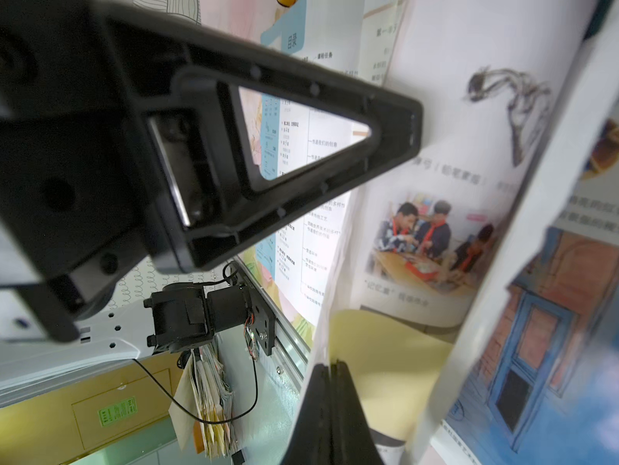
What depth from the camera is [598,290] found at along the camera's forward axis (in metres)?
0.087

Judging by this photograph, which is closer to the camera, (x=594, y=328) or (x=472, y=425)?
(x=594, y=328)

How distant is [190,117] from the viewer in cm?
7.9

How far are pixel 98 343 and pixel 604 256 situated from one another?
0.457 m

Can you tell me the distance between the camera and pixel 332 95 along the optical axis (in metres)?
0.082

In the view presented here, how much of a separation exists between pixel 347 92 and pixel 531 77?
60 mm

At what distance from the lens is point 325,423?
68mm

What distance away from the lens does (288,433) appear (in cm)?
37.6

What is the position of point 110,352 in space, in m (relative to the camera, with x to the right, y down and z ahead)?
(-0.246, 0.138, 0.344)

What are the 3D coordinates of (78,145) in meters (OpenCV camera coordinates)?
(-0.056, -0.020, 0.067)

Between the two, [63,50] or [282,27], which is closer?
[63,50]

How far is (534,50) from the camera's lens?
7.6 cm

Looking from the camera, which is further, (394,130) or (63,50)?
(394,130)

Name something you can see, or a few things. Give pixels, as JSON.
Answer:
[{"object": "yellow sticky note", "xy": [385, 362]}]

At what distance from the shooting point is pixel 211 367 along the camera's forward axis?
755 mm

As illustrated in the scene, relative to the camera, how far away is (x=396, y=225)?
0.354ft

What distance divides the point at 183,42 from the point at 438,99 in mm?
82

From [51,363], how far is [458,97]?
458 mm
